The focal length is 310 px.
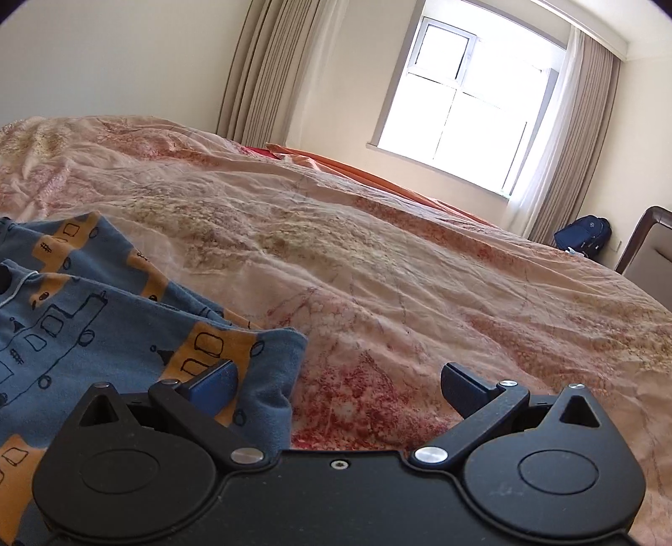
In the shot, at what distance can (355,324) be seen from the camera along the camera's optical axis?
0.634ft

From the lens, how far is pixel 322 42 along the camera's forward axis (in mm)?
1853

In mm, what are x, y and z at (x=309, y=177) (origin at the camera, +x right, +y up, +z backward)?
(-47, 177, -471)

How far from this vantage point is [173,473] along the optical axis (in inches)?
1.81

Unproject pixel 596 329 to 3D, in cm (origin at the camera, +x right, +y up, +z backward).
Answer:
(28.7, -4.4, -26.3)

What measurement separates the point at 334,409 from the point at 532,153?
2737mm

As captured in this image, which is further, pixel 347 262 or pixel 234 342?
pixel 347 262

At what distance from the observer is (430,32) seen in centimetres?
226.6

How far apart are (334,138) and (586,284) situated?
7.700 feet

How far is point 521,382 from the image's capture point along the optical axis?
0.185 meters

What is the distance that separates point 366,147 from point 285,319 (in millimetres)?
2461

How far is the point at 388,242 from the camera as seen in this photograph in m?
0.337

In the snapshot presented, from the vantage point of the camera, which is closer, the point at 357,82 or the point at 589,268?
the point at 589,268

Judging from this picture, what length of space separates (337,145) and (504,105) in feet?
6.001

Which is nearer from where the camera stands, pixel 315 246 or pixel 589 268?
pixel 315 246

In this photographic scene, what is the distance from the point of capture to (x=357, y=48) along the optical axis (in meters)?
1.957

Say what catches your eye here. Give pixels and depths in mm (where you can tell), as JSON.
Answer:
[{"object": "bright window", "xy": [453, 113]}, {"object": "folded cloth", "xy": [269, 348], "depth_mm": 145}, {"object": "dark blue backpack", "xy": [581, 235], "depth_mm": 1669}]

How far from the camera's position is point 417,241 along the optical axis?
35.7 centimetres
